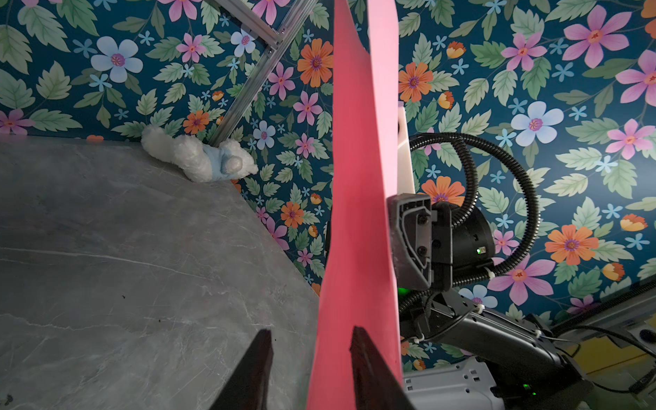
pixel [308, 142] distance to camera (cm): 73.0
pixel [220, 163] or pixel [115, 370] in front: pixel [115, 370]
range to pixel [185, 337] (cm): 40.1
